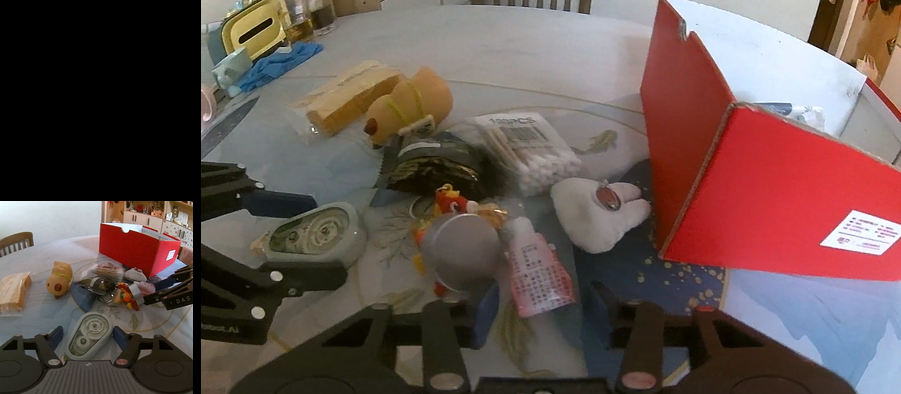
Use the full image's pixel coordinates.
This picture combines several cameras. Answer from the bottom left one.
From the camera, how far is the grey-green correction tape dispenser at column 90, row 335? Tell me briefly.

145 millimeters.

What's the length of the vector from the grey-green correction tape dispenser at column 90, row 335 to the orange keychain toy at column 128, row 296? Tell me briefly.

90 millimeters or so.

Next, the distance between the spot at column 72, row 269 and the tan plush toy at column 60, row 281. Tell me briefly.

~108 millimeters

